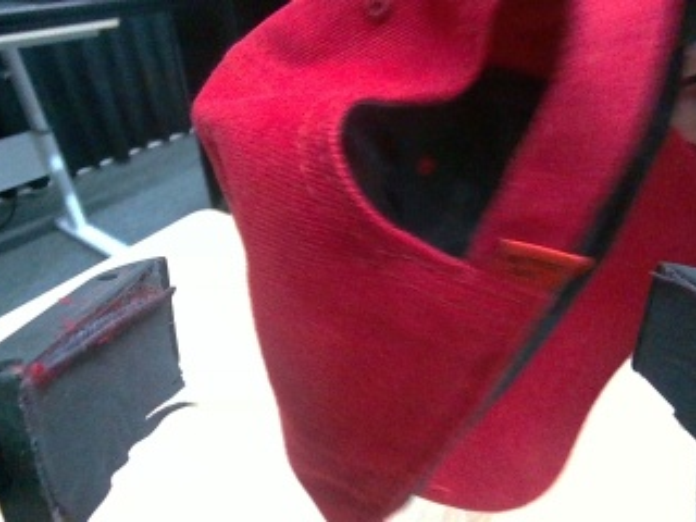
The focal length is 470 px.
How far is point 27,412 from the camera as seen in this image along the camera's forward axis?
0.06 metres

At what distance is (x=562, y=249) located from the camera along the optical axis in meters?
0.07

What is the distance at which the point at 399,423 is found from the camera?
0.309 feet

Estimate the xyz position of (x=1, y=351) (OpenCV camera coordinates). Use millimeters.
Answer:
(-49, 13, 67)

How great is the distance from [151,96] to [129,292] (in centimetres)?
254.4

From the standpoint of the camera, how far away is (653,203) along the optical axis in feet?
0.61

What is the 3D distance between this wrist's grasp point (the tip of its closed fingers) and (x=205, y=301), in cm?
41.8

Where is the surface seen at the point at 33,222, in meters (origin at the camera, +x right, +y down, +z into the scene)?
(-1.209, -0.147, 1.841)

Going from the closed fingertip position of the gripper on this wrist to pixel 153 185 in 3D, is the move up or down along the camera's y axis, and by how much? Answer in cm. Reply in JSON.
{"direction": "up", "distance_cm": 33.7}

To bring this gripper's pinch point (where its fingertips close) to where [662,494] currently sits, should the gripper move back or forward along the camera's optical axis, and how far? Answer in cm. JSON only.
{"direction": "forward", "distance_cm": 20.1}

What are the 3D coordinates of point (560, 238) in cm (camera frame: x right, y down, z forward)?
(3.3, -0.4, 7.2)

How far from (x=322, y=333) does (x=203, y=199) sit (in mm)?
2036

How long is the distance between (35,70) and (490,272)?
92.08 inches

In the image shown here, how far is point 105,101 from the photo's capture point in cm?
214.9

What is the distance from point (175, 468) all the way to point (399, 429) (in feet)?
0.99

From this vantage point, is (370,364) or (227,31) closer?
(370,364)

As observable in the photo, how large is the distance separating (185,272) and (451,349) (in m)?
0.49

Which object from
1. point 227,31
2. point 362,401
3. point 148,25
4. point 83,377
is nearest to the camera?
point 83,377

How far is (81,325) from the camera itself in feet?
0.24

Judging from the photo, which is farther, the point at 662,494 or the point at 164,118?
the point at 164,118

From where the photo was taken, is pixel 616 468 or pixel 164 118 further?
pixel 164 118

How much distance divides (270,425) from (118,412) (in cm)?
30.4

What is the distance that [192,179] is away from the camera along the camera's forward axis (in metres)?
2.17

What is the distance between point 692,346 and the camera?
0.09 m

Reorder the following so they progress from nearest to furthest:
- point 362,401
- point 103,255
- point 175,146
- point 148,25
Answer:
point 362,401, point 103,255, point 148,25, point 175,146

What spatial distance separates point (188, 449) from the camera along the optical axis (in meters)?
0.35

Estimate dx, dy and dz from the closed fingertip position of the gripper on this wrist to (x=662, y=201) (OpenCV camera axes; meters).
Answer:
(0.113, -0.026, 0.073)
